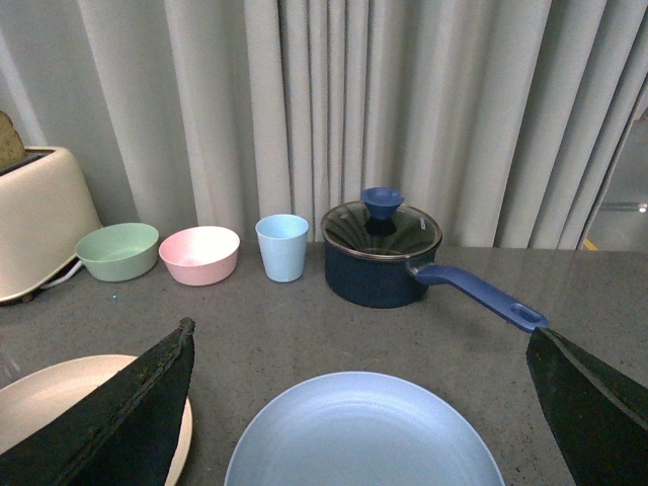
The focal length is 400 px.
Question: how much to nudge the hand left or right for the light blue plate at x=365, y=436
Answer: right by 1.2 inches

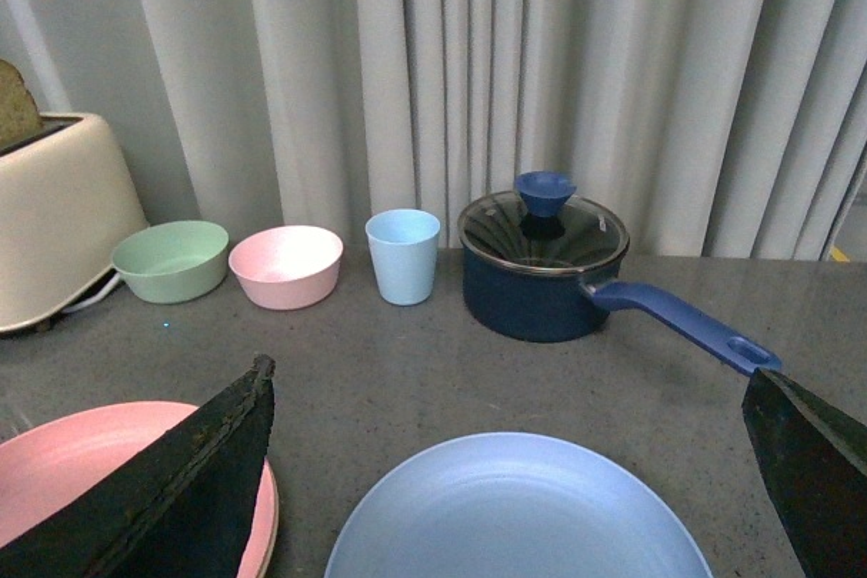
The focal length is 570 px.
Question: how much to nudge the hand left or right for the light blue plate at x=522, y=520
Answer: right by 1.4 inches

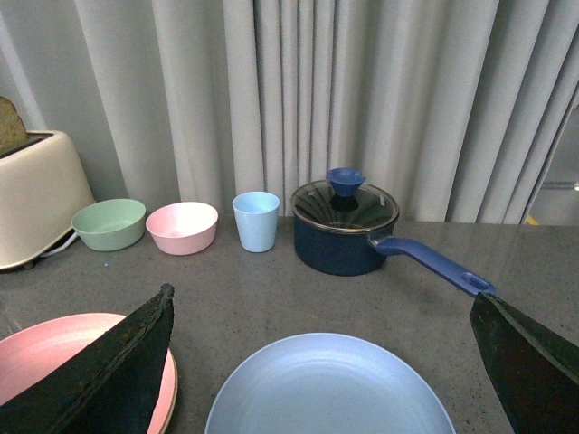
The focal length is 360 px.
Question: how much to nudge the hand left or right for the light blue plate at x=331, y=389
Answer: right by 1.4 inches

